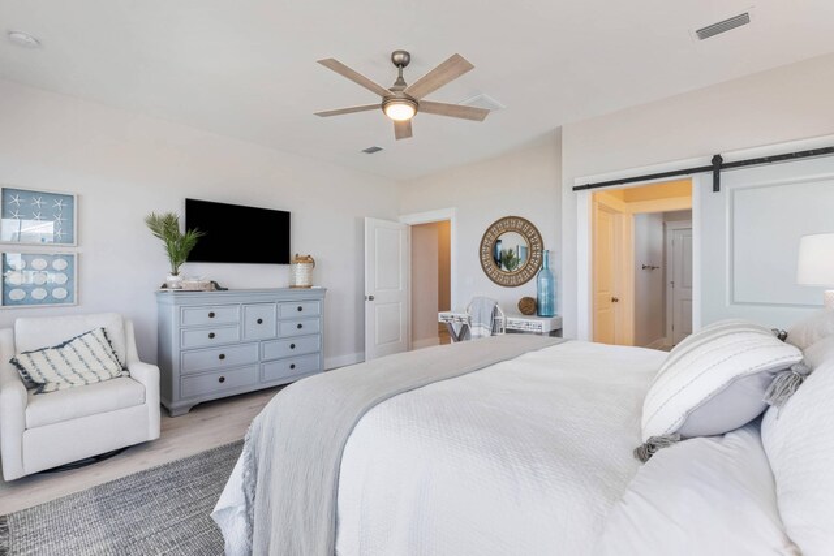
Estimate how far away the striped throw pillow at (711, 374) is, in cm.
91.9
